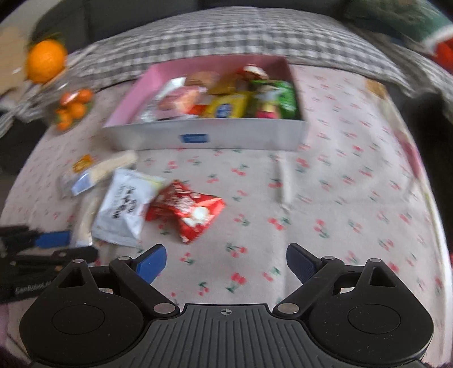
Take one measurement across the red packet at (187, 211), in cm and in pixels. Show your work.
True span ≈ 5.8 cm
Opposite edges: (158, 194), (210, 224)
Apparent span = sqrt((210 - 158)^2 + (224 - 194)^2) = 60 px
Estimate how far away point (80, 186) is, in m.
0.221
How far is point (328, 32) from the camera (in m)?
0.331
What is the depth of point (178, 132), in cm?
23.0
